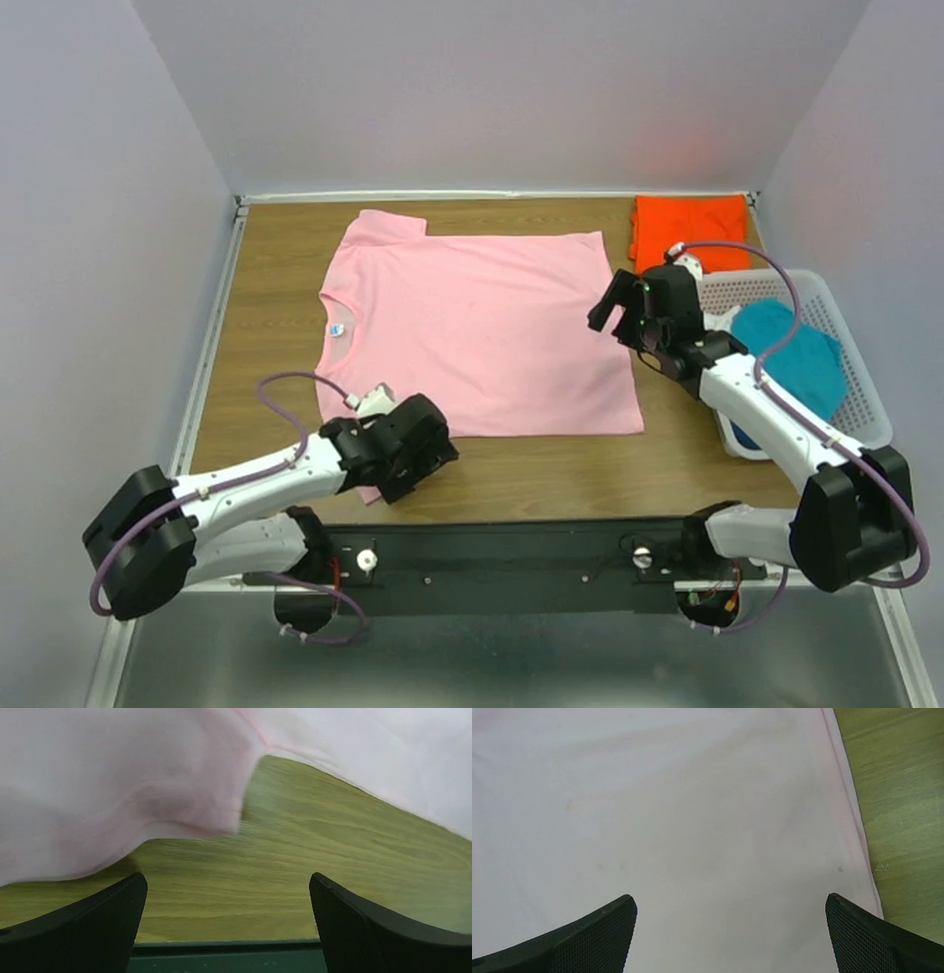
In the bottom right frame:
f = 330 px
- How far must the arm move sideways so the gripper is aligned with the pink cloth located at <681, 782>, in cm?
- Left: 4.9 centimetres
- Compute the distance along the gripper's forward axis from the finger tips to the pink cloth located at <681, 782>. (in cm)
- 17.3 centimetres
